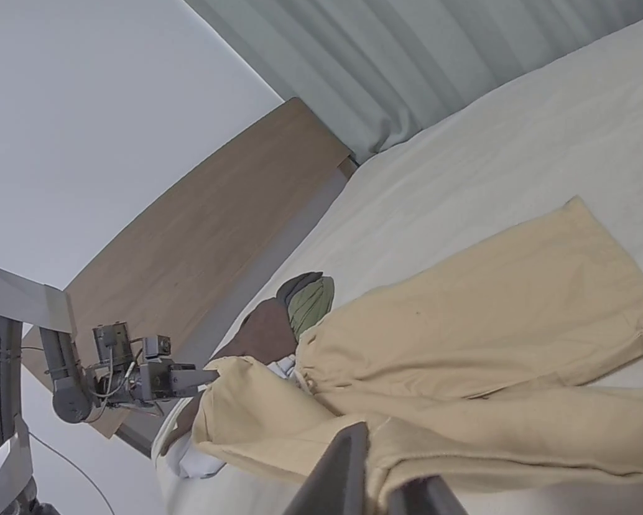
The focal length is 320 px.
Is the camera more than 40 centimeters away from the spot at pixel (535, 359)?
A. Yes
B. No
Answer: B
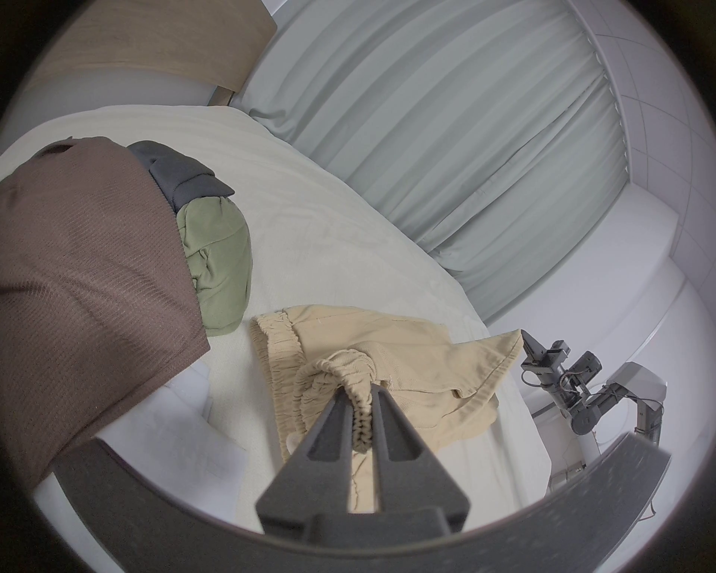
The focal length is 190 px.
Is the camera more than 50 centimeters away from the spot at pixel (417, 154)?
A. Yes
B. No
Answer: A
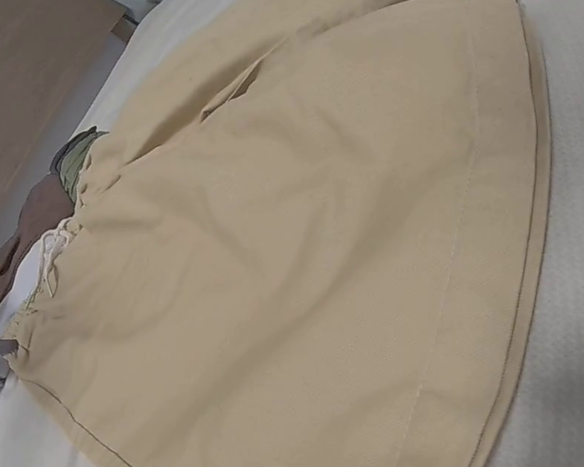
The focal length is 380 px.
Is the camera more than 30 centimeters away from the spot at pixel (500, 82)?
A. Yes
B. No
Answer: B
